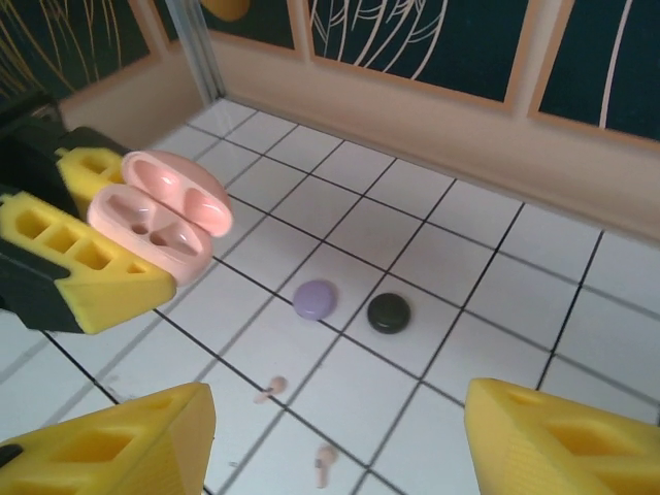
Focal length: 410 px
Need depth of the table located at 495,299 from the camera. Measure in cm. 46.7 cm
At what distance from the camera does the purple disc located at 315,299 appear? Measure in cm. 47.3 cm
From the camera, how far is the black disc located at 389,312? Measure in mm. 450 mm
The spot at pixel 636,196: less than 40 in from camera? yes
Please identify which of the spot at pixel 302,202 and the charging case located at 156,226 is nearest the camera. the charging case located at 156,226
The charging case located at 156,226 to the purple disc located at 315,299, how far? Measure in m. 0.325 m
